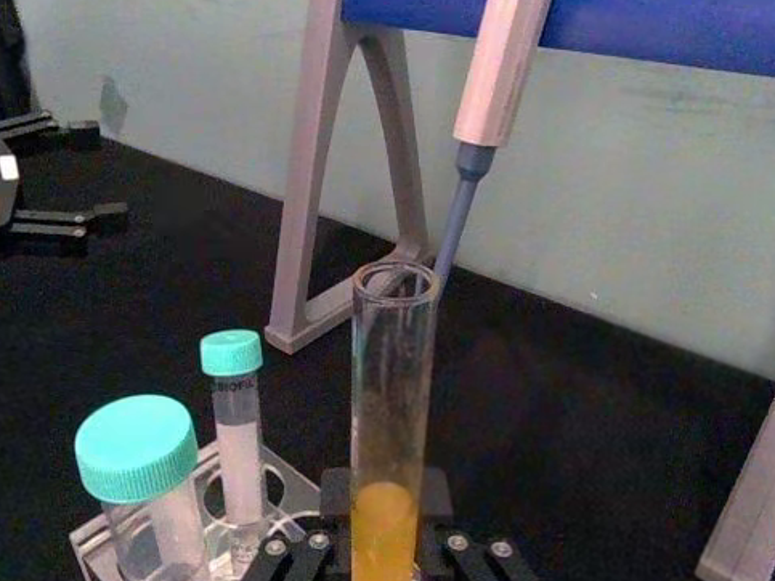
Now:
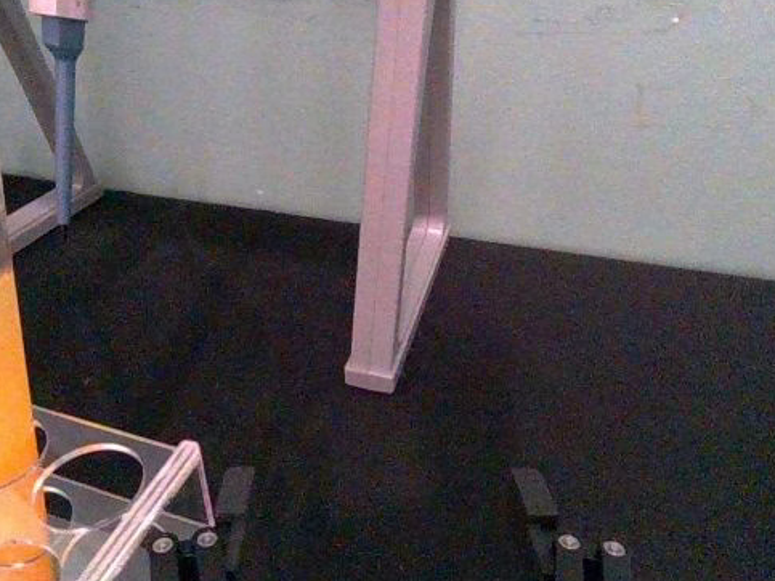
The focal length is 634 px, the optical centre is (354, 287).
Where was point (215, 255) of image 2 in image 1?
[543, 362]
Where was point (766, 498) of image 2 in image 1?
out of view
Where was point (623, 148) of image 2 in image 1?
out of view
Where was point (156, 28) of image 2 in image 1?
[526, 120]
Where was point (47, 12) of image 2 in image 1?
[469, 139]
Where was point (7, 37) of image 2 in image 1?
[390, 121]
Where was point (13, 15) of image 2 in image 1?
[403, 106]
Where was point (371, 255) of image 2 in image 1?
[772, 454]
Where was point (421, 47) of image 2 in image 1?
out of view
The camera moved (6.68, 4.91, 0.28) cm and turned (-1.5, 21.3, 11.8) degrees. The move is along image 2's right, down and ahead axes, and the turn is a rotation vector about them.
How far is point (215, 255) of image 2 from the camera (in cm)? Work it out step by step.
In image 1: (543, 362)
Lens distortion: small
Without the rotation = (543, 362) rotated by (1.5, -21.3, -11.8) degrees = (312, 328)
Parallax in x = 312 − 215 = 97 px
Pixels from centre = 312 − 354 = -42 px
Depth = (focal length × move right − pixels from centre × move ahead) ÷ parallax = (634 × 6.68 − (-42) × 0.28) ÷ 97 = (4235.12 − (-11.76)) ÷ 97 = 4246.88 ÷ 97 = 43.8 cm
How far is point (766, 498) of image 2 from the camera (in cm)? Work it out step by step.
In image 1: out of view, so can't triangulate
Depth ≈ 26.4 cm
